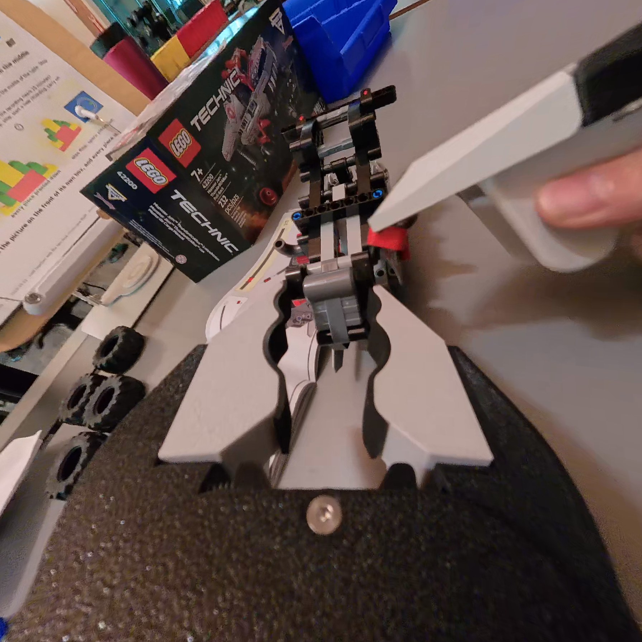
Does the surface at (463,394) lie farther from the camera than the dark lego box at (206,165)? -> Nope
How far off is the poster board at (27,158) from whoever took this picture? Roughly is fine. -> 30 cm
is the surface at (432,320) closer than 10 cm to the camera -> Nope
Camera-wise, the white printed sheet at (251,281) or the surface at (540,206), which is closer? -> The surface at (540,206)
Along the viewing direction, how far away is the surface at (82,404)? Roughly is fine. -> 31 cm
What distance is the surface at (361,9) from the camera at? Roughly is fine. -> 47 cm
